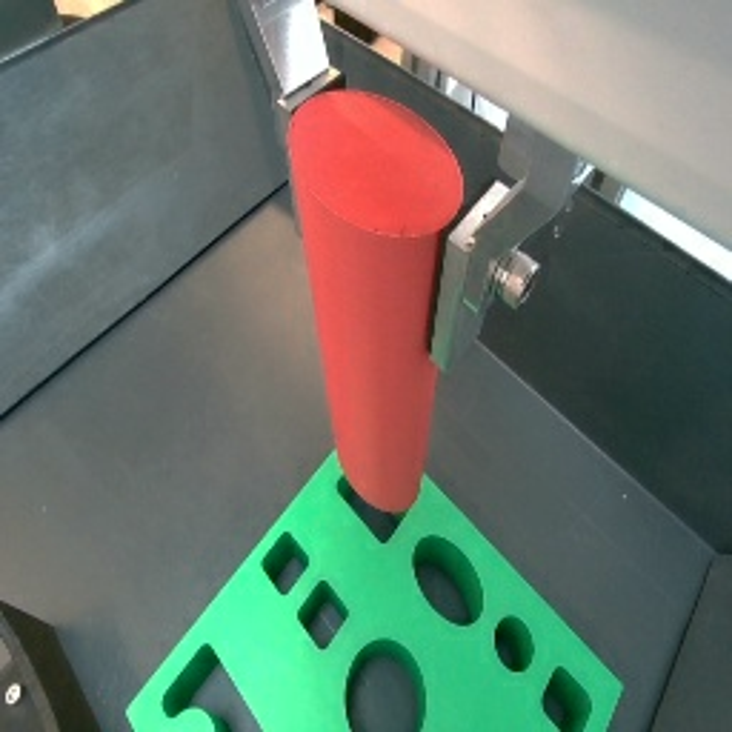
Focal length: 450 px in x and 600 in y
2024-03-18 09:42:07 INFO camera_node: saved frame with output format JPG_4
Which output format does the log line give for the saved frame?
JPG_4
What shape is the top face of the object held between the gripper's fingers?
An oval
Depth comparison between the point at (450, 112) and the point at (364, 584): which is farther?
The point at (450, 112), it's more distant.
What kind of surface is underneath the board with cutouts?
A flat, dark grey surface
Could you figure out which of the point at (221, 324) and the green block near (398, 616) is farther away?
The point at (221, 324).
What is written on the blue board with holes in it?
The board is green, and no writing is visible on it
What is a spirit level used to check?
Whether a surface is level or plumb
